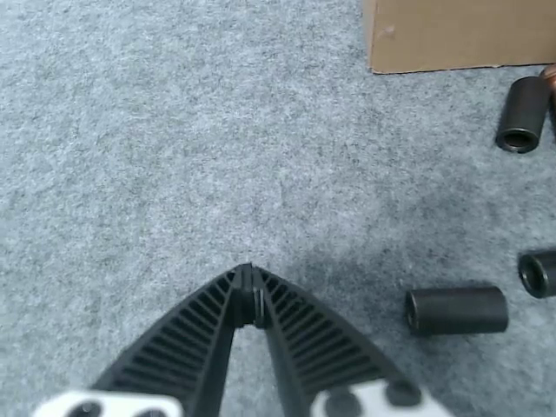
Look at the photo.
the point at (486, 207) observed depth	0.181 meters
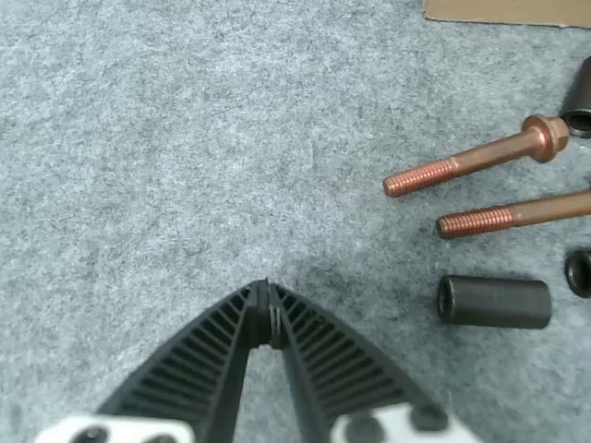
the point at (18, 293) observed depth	0.172 meters
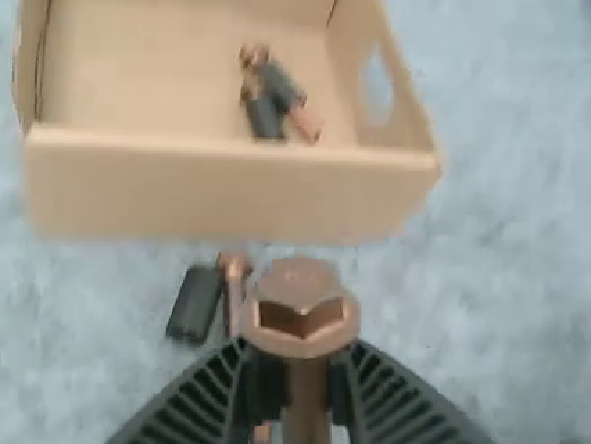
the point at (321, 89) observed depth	0.418 meters
